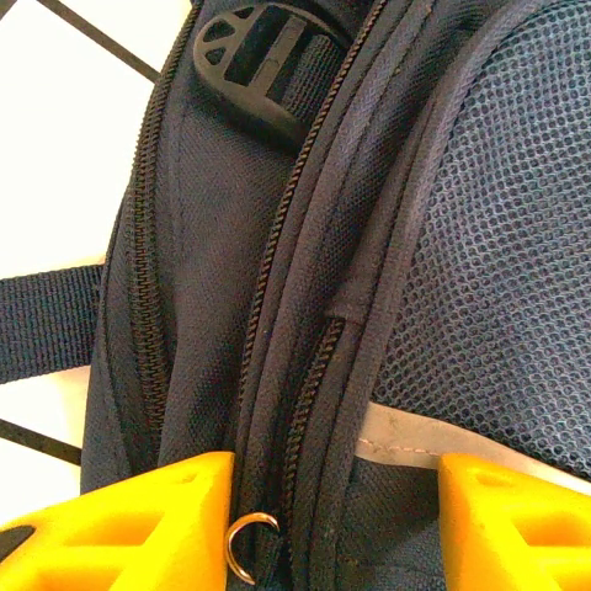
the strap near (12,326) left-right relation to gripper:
Left
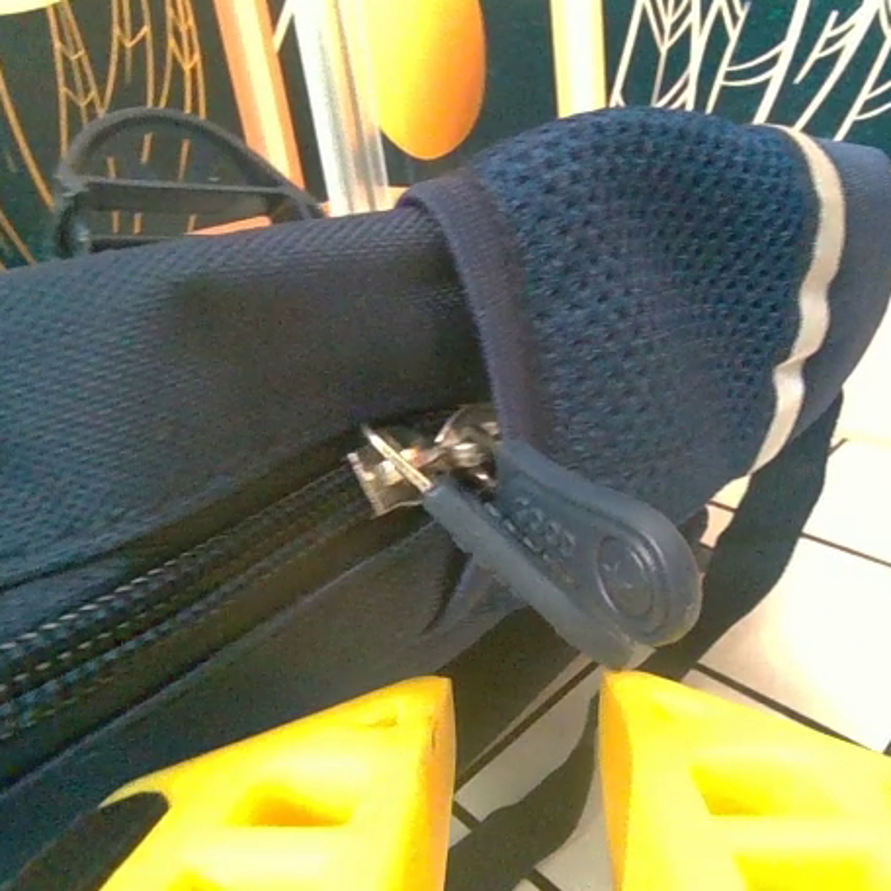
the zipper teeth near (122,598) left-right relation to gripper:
Left
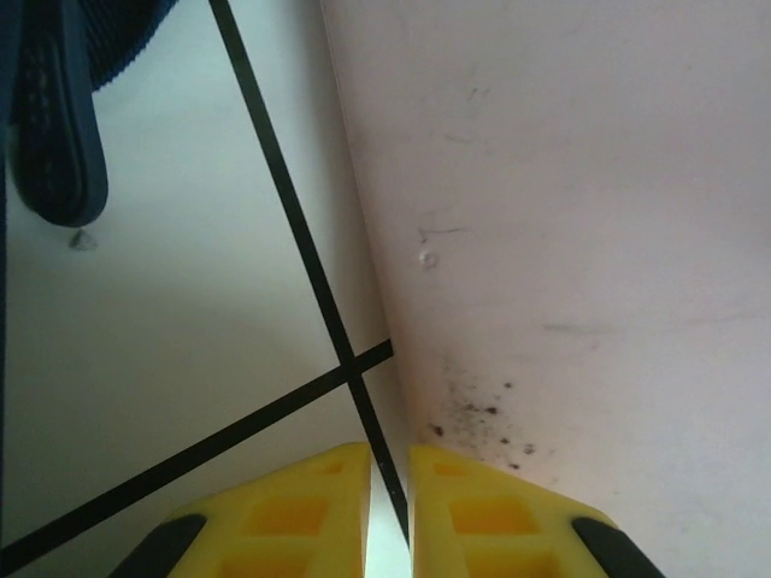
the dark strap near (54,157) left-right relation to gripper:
Left
